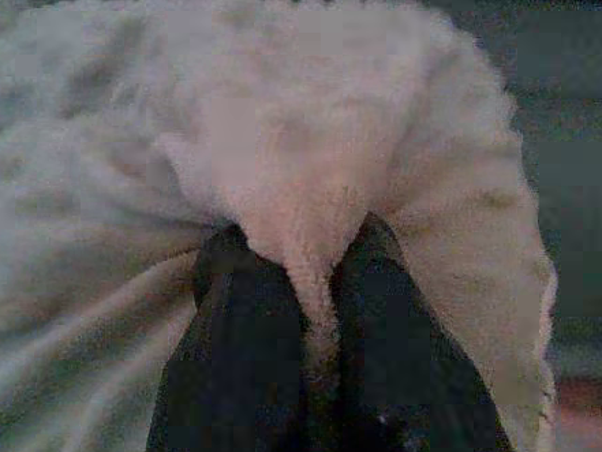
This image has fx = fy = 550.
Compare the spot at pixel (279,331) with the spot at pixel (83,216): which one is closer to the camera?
spot at pixel (279,331)
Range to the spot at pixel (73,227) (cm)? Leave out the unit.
10.5
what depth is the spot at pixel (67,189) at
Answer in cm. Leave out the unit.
11.2
